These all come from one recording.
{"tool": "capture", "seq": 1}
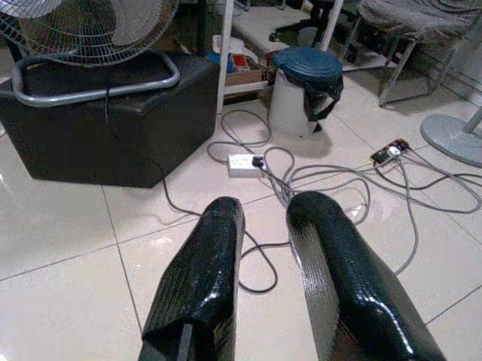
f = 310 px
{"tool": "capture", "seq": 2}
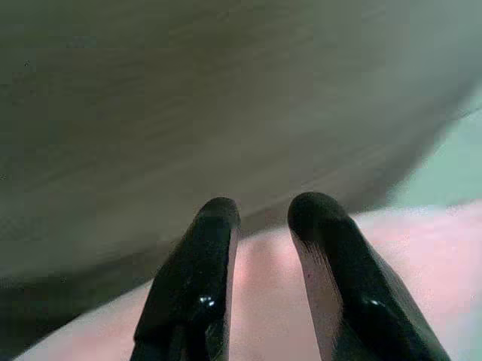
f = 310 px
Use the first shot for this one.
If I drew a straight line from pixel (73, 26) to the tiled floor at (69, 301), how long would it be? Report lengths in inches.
approx. 26.7 inches
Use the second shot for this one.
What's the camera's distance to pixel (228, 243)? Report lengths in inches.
approx. 2.8 inches
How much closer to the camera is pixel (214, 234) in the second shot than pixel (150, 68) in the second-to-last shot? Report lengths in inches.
33.5 inches
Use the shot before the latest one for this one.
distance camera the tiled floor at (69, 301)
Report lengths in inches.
approx. 30.5 inches
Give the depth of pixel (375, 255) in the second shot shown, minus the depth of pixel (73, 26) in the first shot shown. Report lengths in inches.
-25.9 inches
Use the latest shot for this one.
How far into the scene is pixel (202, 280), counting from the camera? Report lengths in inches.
approx. 2.4 inches
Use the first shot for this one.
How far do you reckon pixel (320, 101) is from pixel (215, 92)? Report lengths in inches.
approx. 15.6 inches
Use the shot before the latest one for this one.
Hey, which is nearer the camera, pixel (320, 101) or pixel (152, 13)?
pixel (152, 13)
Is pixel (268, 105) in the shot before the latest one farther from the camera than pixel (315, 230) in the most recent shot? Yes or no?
yes
